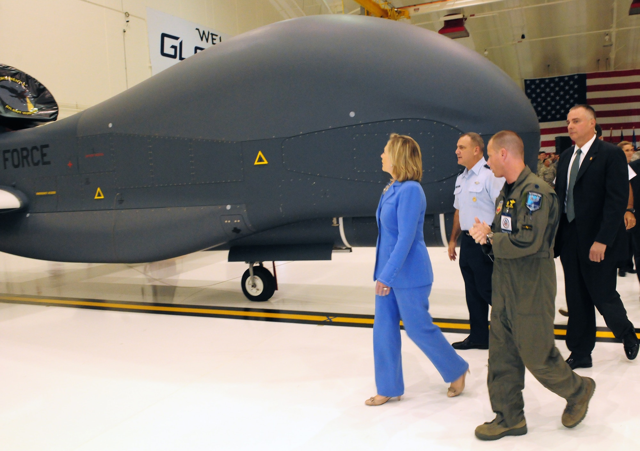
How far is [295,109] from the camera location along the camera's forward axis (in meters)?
4.52

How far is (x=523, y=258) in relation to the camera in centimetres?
240

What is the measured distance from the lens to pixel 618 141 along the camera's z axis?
21.8m

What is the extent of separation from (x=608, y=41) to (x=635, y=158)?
541 inches

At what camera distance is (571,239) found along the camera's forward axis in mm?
3365

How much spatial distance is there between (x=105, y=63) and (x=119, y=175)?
7.03 meters

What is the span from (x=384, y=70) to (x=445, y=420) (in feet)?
9.55

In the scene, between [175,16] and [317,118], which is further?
[175,16]

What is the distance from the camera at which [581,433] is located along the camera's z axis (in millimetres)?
2547

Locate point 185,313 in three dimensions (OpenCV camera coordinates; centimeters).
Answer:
(-151, 98, 541)

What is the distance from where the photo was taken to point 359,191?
446cm

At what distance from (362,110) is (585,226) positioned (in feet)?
6.69

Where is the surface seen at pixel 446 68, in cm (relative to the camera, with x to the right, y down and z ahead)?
(111, -138, 423)

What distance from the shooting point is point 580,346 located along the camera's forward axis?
3373 mm

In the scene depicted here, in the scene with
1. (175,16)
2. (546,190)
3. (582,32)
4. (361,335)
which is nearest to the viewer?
(546,190)

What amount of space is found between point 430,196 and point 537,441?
7.56ft

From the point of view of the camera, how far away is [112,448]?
105 inches

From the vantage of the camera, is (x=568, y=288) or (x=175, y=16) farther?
(x=175, y=16)

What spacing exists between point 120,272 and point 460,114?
21.7ft

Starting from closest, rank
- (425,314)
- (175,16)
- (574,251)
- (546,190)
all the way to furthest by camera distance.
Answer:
(546,190) < (425,314) < (574,251) < (175,16)

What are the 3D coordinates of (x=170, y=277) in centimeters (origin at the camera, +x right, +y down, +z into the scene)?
(-233, 81, 754)

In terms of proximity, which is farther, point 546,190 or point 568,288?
point 568,288

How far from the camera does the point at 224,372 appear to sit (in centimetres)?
369
